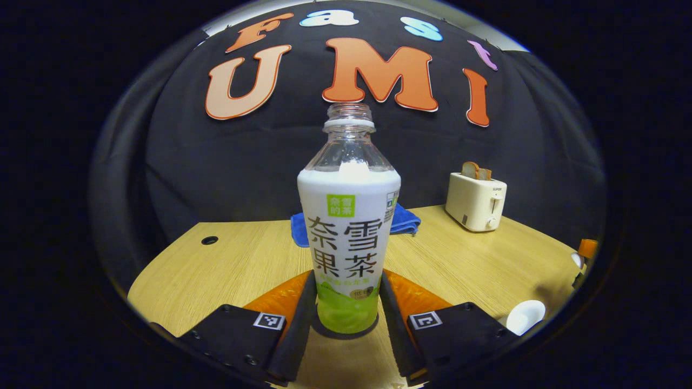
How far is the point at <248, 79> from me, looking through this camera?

24.8 cm

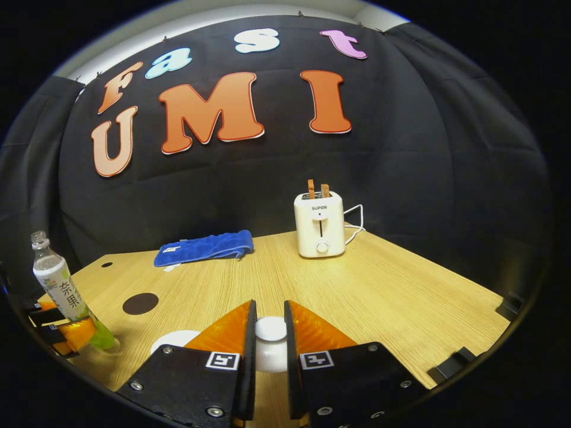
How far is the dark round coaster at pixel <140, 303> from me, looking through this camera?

30.4 cm

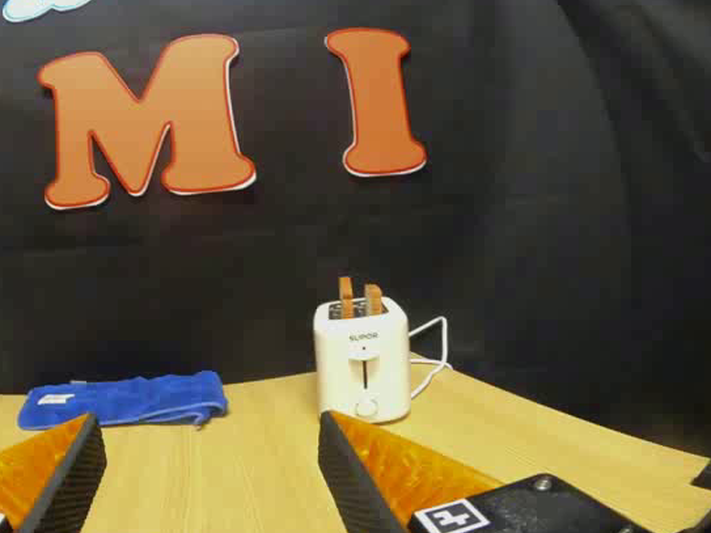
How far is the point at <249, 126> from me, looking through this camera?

72.2 cm

